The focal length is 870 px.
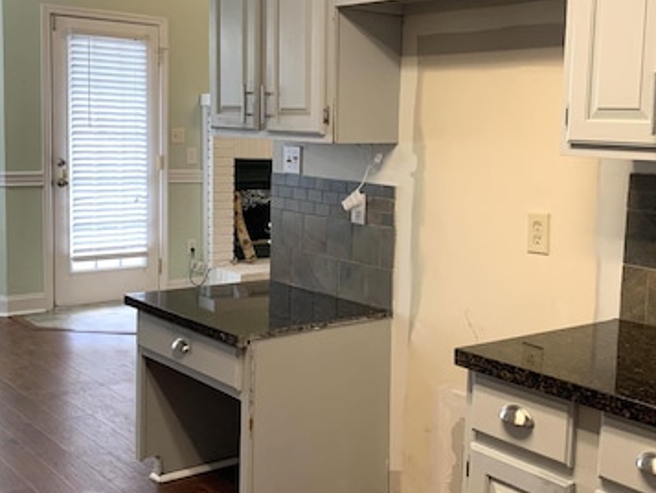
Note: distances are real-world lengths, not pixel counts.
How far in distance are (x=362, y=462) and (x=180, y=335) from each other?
0.77 metres

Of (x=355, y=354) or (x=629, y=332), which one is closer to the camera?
(x=629, y=332)

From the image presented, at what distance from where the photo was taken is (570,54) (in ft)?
6.64

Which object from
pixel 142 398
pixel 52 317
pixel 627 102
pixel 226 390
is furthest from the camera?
pixel 52 317

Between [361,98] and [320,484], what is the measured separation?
51.5 inches

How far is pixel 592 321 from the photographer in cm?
239

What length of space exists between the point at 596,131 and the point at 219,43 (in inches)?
66.6

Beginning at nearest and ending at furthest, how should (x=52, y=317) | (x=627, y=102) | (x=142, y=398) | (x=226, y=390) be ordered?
(x=627, y=102), (x=226, y=390), (x=142, y=398), (x=52, y=317)

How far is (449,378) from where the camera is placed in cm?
288

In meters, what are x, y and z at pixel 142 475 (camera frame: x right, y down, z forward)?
(-0.74, 0.91, 3.54)

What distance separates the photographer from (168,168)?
6797mm

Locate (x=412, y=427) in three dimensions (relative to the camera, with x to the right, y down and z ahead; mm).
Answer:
(297, 631, 3030)

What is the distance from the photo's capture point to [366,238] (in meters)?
3.15

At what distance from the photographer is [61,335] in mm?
5744

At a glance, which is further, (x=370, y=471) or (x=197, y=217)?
(x=197, y=217)

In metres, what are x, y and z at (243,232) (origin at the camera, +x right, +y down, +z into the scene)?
(-0.65, -0.11, 6.80)

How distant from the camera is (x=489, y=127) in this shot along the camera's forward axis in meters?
2.68

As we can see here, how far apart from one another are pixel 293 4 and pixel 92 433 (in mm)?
2206

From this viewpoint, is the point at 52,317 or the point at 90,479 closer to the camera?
the point at 90,479

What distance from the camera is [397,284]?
305 centimetres

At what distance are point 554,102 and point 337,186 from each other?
1.03m

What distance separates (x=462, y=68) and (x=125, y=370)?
9.95 feet

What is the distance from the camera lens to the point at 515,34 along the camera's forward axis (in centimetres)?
255
